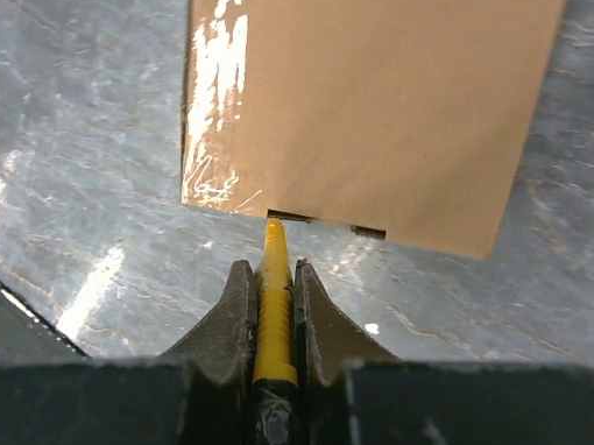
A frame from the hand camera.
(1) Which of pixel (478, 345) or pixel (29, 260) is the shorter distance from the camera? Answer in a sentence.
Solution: Pixel (478, 345) is closest.
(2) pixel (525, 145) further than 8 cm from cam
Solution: yes
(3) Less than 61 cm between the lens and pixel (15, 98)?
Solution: yes
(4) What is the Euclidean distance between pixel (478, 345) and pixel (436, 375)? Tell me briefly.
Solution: Roughly 22.0 cm.
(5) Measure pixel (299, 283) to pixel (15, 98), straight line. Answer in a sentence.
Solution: They're about 21.6 cm apart.
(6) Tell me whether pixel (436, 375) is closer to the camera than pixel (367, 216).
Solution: yes
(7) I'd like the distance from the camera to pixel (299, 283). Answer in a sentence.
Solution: It's 12.3 cm away.
